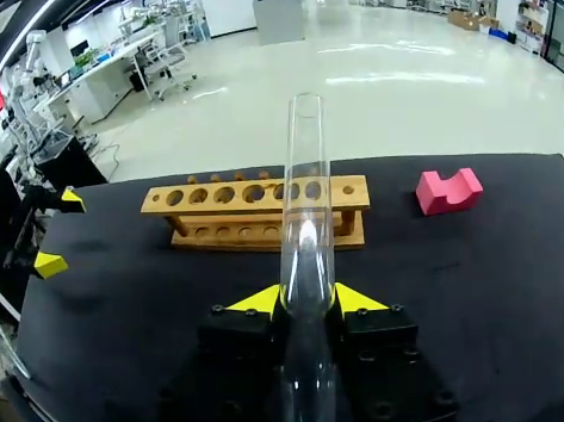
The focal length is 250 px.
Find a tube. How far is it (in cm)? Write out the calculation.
Position in the image: (308, 274)
Edge pixels: (280, 289), (333, 289)
Apparent span = 333 − 280 = 53 px
Actual span ≈ 2.0 cm
Depth = focal length × actual span / apparent span = 250 × 2.0 / 53 = 9.4 cm
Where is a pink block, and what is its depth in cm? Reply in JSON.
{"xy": [458, 192], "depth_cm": 28.7}
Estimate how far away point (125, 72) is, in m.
2.56
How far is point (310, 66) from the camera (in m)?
2.52
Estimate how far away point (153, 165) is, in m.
1.65
